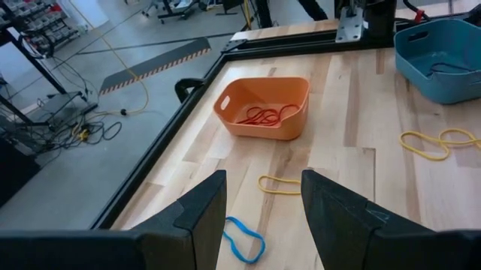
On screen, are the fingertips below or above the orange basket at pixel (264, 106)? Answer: Below.
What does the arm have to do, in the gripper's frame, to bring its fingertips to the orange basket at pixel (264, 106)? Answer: 0.031m to the right, 0.049m down, 0.362m forward.
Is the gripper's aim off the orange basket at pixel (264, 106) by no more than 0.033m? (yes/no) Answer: No.
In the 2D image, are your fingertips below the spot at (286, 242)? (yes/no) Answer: No.
